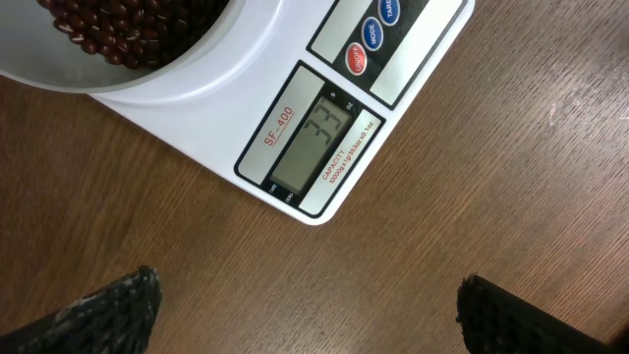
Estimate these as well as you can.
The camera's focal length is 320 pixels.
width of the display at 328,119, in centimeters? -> 1.8 cm
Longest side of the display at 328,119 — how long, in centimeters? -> 5.2 cm
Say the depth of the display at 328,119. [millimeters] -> 170 mm
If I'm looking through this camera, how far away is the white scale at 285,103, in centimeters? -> 16.5 cm
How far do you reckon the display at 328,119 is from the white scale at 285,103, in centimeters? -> 2.4 cm
